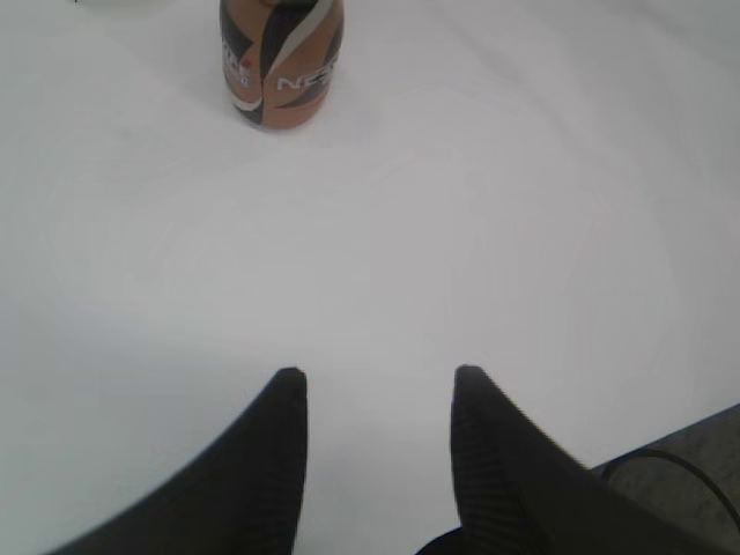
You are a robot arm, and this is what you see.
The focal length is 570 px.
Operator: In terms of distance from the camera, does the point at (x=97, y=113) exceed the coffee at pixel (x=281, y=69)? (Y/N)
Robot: Y.
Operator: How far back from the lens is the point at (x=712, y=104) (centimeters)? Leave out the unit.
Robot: 40.0
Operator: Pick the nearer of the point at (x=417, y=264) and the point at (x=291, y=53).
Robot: point at (x=291, y=53)
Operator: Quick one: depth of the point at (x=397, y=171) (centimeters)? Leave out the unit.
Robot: 34.1
